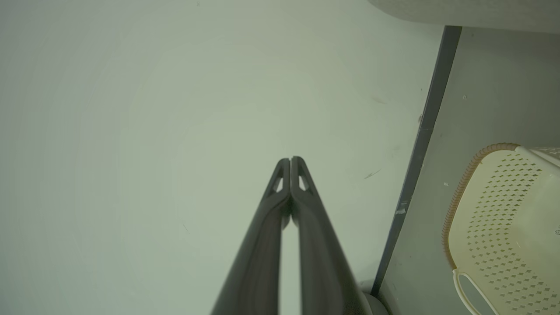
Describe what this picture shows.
A dark gripper with its two fingertips together points over a large, plain pale surface. A dark strip runs along the right edge of that surface, with a grey area beyond it. A cream basket full of small holes is partly visible at the right, and parts of other pale objects show at the top right corner and the bottom edge.
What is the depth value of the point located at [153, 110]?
Roughly 49.6 centimetres.
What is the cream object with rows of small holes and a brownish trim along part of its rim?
It looks like a plastic basket.
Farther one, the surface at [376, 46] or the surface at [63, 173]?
The surface at [63, 173].
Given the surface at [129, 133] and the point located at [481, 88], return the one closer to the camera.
The point located at [481, 88].
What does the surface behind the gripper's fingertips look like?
Plain, pale and mostly bare
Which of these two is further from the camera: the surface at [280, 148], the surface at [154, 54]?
The surface at [280, 148].
